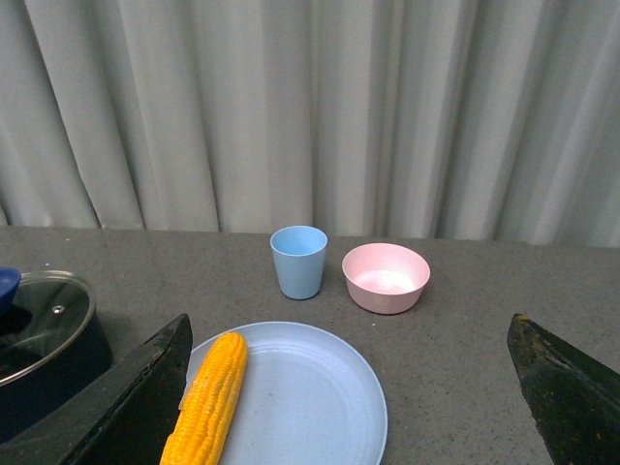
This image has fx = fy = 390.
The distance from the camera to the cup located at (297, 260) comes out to 49.4 centimeters.
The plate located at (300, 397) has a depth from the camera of 39.7 centimeters.
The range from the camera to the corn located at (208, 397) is 34.5 centimeters.
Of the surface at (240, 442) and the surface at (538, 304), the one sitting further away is the surface at (538, 304).
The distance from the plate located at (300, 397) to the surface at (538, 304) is 35.7 centimeters.
